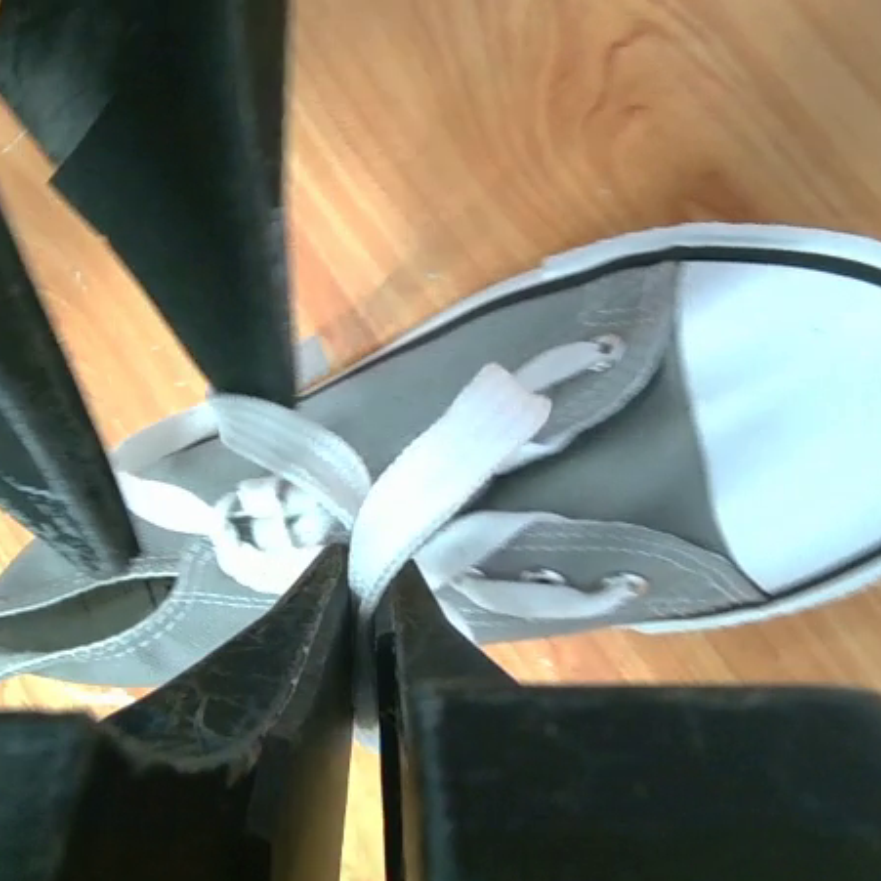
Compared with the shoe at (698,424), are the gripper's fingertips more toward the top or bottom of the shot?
The gripper's fingertips are closer to the bottom edge than the shoe at (698,424).

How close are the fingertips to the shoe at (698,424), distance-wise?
My estimate: 7.1 cm.

